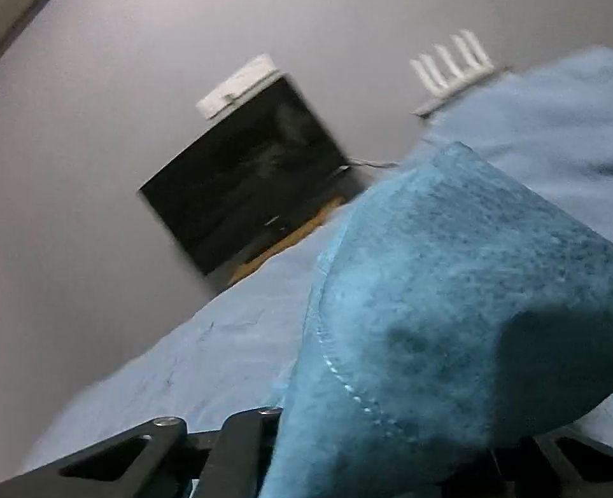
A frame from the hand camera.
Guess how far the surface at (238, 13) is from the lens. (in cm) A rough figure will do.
roughly 197 cm

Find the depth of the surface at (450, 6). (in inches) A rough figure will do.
roughly 72 in

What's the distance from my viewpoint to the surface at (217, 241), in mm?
roughly 2017 mm

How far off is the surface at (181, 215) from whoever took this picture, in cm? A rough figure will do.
roughly 200 cm

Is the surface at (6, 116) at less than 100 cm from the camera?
no

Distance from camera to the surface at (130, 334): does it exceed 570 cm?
no

